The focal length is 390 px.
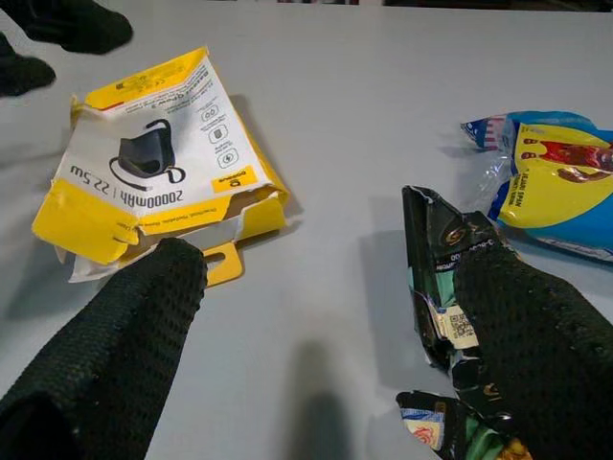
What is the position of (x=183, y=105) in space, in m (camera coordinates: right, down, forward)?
(-0.087, -0.085, 0.273)

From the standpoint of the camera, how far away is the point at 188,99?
27.7 centimetres

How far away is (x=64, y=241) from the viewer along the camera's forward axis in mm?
155

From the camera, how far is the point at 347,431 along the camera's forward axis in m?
0.132

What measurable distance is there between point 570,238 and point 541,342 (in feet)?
0.426

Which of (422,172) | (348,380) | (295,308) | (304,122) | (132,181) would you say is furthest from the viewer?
(304,122)

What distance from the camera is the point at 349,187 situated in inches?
9.46

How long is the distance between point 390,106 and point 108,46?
0.215 meters

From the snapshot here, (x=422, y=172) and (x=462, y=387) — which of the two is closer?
(x=462, y=387)

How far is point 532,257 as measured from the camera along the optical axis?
193 millimetres

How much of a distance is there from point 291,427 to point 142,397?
3.15 inches

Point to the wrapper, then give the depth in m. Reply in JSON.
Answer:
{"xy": [436, 260], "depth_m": 0.172}

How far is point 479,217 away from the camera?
183mm

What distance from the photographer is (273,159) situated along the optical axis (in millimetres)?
267

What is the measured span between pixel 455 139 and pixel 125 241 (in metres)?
0.230

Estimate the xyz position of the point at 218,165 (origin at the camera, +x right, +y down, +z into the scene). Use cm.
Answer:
(-5.0, -3.4, 22.1)

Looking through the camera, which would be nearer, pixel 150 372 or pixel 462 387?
pixel 150 372

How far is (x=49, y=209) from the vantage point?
157 mm
